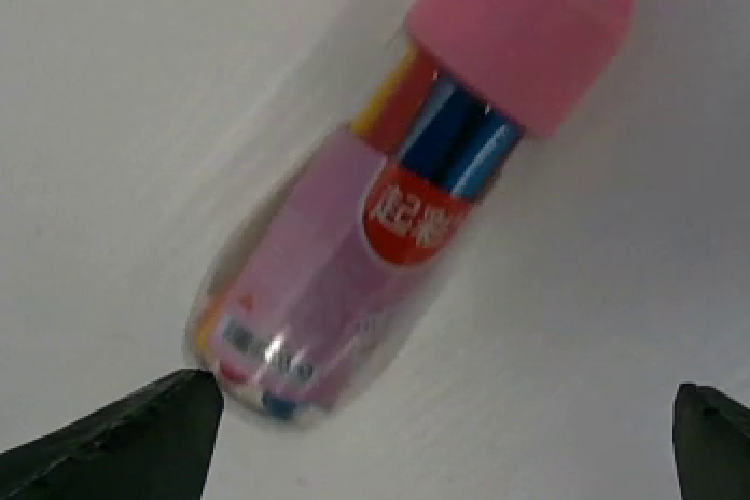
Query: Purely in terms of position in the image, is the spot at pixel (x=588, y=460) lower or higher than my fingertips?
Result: Lower
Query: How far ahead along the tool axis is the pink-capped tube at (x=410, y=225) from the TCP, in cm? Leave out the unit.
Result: 4.8
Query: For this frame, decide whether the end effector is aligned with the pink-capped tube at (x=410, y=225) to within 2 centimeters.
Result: Yes
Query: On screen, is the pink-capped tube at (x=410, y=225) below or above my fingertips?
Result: Above
